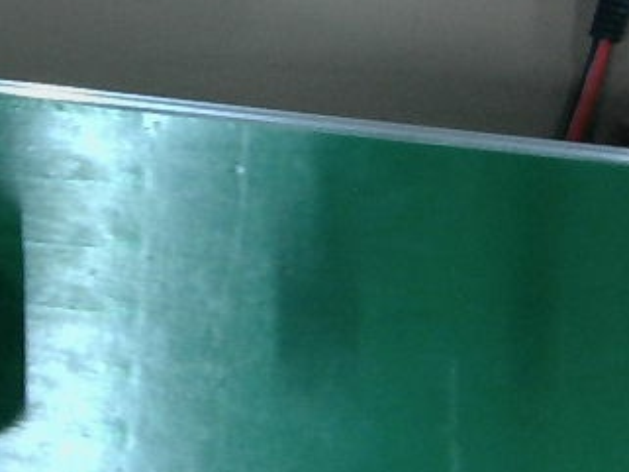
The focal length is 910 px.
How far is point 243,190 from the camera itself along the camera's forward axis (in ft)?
0.629

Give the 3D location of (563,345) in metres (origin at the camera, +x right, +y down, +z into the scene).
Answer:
(0.050, 0.022, 0.188)

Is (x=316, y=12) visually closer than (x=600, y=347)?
No

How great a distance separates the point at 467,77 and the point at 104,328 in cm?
11.8

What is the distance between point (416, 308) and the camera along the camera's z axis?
19.1 centimetres

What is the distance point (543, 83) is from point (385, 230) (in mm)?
83

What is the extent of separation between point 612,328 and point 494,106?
82 mm

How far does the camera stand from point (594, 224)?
0.183m

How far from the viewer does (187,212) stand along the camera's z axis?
194 millimetres

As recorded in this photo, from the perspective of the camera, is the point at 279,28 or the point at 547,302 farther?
the point at 279,28

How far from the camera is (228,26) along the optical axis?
254 millimetres

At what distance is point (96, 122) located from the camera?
0.636ft

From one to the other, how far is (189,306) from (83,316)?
0.081 feet

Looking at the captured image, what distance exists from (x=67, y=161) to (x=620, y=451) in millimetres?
130

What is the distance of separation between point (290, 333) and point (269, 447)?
2.6 cm

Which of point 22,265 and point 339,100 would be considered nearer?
point 22,265

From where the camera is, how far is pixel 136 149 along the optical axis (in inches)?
7.62

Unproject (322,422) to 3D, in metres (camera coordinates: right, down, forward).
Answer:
(0.001, 0.040, 0.198)

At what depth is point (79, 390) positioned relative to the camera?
8.04 inches

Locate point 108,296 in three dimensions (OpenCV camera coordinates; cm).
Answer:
(-4.6, 1.4, 20.0)

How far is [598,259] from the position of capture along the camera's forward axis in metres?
0.184
